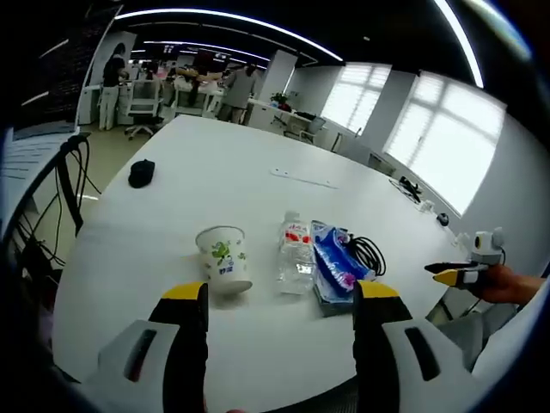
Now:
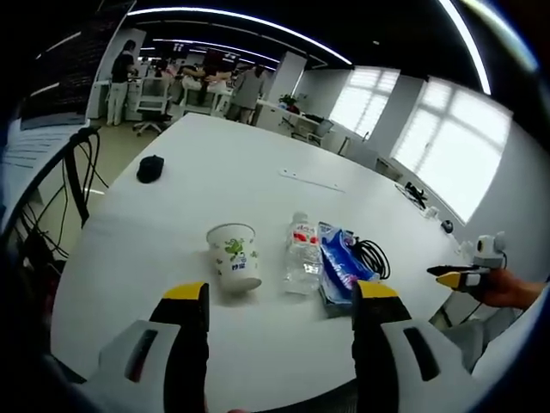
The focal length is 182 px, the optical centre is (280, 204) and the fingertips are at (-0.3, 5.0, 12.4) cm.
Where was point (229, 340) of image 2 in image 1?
[225, 341]
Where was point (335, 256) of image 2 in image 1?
[329, 255]
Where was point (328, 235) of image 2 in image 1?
[321, 233]
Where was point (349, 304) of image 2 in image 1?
[345, 303]
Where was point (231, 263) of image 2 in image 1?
[218, 267]
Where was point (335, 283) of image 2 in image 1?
[330, 282]
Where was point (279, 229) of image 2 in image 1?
[271, 228]
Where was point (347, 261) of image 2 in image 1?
[341, 259]
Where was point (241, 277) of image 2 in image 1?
[229, 280]
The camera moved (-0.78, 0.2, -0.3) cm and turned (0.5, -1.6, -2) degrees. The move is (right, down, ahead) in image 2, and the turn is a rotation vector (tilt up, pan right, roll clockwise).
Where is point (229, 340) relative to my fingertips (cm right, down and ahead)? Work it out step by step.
Same point in image 1: (225, 341)
Lens distortion: too large to triangulate
Depth ≈ 16.9 cm
Right of the camera ≈ -6.1 cm
Down from the camera ≈ 16.6 cm
Offset = (right, down, depth) - fingertips = (-6.1, 16.6, 16.9) - (-0.3, 5.0, 12.4) = (-5.8, 11.6, 4.5) cm
Would the fingertips close on that exact spot? no
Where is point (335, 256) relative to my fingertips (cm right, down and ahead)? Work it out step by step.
Same point in image 1: (329, 255)
Lens distortion: small
With the camera's turn undone = (329, 255) rotated by (-0.5, 1.6, 2) degrees = (333, 259)
Disparity in y = 259 - 256 = 3 px, too small to triangulate
Depth ≈ 32.7 cm
Right of the camera ≈ 10.6 cm
Down from the camera ≈ 10.1 cm
Offset = (right, down, depth) - fingertips = (10.6, 10.1, 32.7) - (-0.3, 5.0, 12.4) = (10.9, 5.1, 20.3) cm
Would the fingertips close on that exact spot? no
